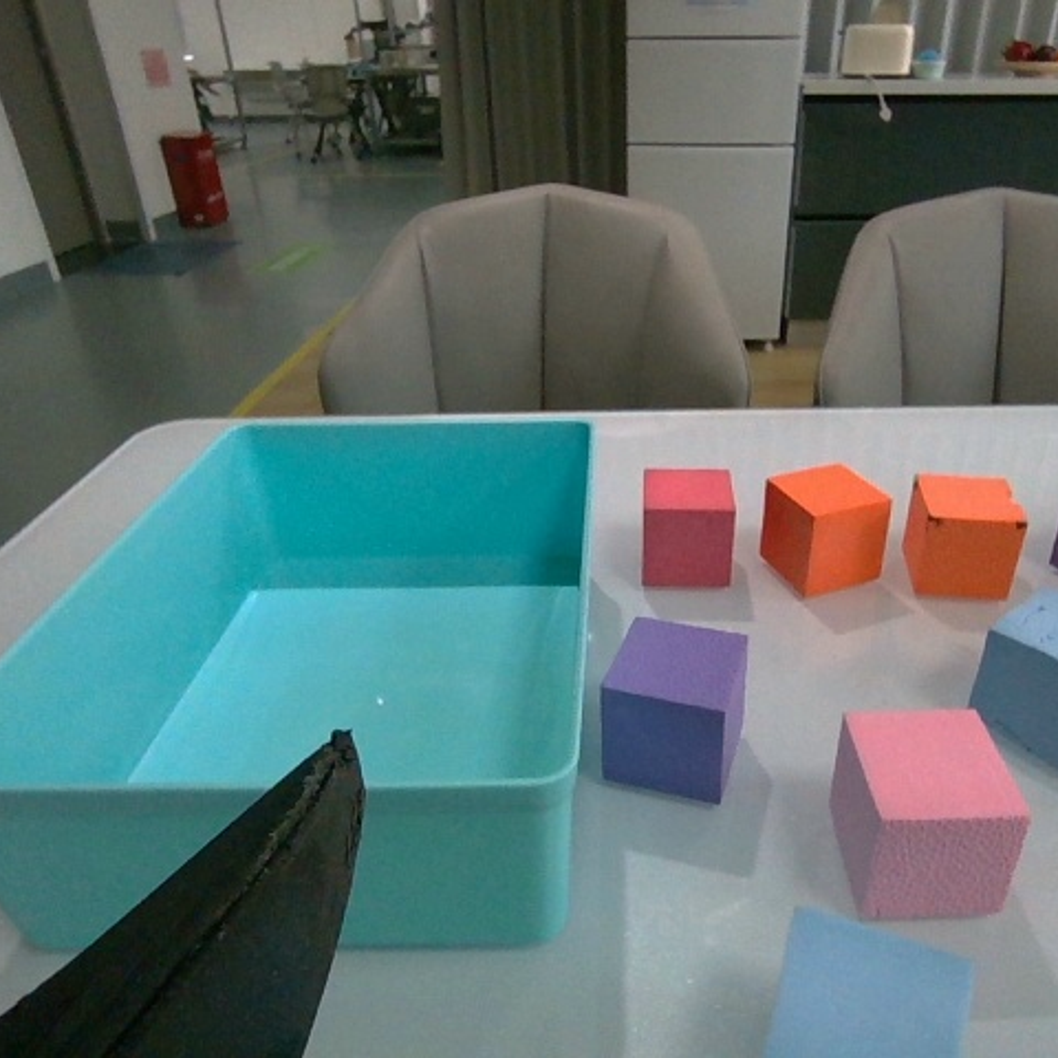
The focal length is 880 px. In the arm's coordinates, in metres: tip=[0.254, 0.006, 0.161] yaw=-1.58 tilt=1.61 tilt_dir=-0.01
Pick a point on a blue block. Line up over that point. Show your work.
Blue block: pixel (865, 990)
Going straight down, the gripper lands: below the image
Offset right in the image ≈ 0.076 m
Offset up in the image ≈ 0.098 m
Image right, in the arm's axes = (cos(yaw), sin(yaw)) = (cos(-1.58), sin(-1.58)) = (-0.009, -1.000)
Image up, in the arm's axes = (-sin(yaw), cos(yaw)) = (1.000, -0.009)
Move = offset right × image right + offset up × image up = 0.076 × (-0.009, -1.000) + 0.098 × (1.000, -0.009) = (0.097, -0.077) m
Target = tip + move = (0.254, 0.006) + (0.097, -0.077) = (0.351, -0.071) m
Length of the move = √(0.097² + (-0.077)²) = 0.124 m
Already lined up (within 0.02 m)? 0.124 ≥ 0.02, so no
